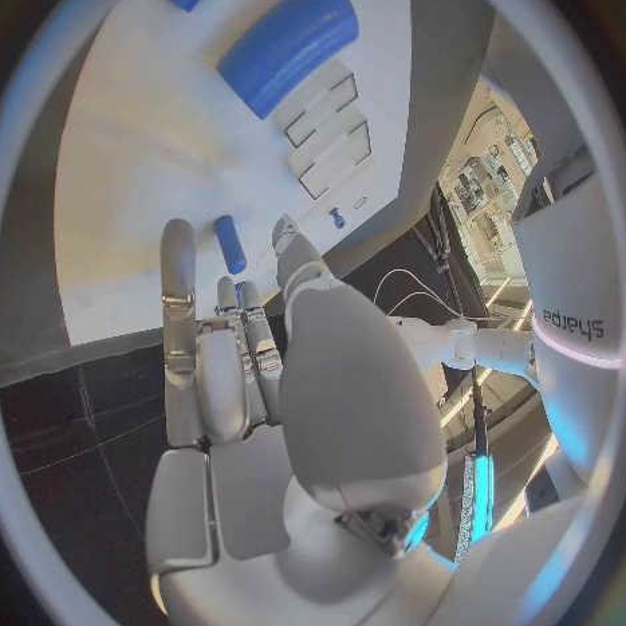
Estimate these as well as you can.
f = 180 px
From this vantage point, how far off is point (363, 184)? In centimeters, please.
Depth: 21.4 centimeters.
Not the pixel distance, the real one: how far is point (153, 228) from the peg at (231, 244)? In centimeters, please.
About 6.6 centimeters.
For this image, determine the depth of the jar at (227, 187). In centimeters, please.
This image doesn't seem to have a jar in it.
